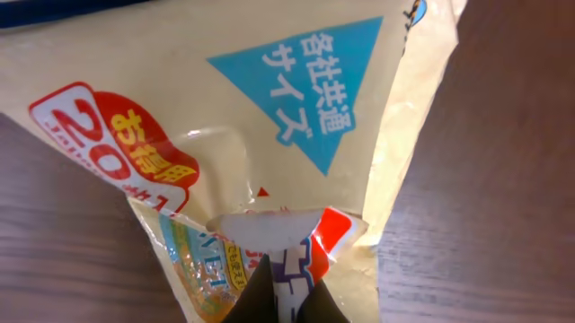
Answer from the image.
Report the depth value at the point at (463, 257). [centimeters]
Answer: Approximately 15.9cm.
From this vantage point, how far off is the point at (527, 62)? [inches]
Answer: That's 4.8in.
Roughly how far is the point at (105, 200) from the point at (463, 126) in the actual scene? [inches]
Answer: About 6.3in, straight-line.
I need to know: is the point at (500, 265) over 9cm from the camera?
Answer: yes
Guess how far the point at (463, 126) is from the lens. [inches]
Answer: The depth is 5.1in.
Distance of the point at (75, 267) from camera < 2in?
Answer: no
